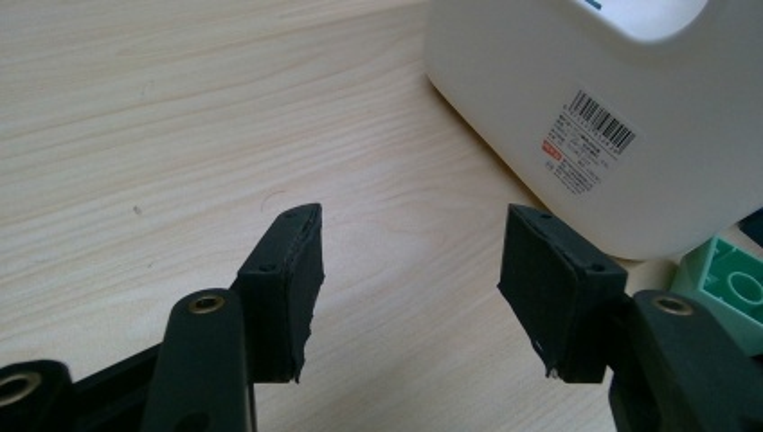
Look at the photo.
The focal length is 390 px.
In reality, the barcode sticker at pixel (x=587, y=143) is 26mm wide.
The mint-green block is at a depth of 151mm.
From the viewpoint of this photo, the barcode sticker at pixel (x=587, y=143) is 139mm away.
